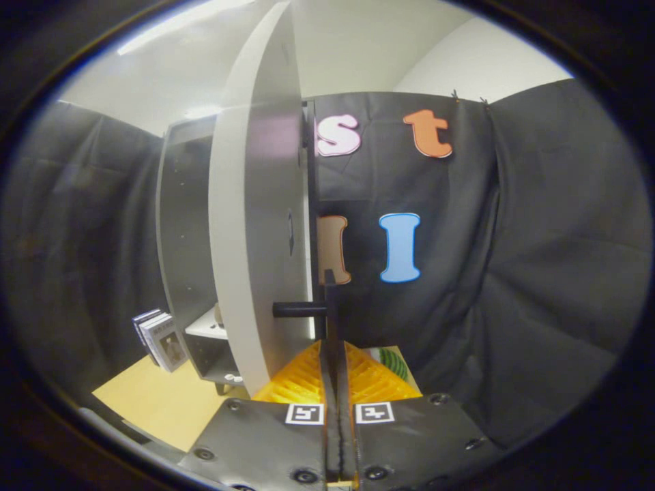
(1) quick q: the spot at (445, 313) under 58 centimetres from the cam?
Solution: no
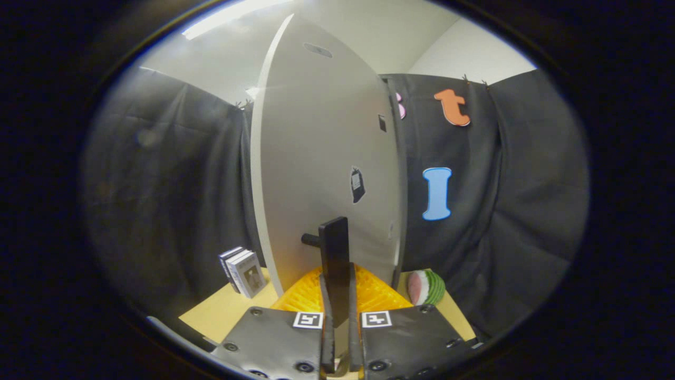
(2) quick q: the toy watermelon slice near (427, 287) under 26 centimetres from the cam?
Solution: no
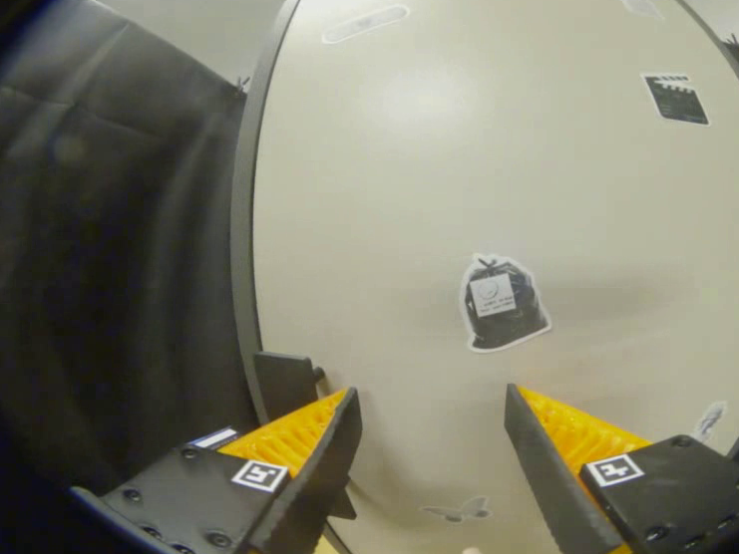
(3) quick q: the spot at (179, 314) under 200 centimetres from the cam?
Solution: yes
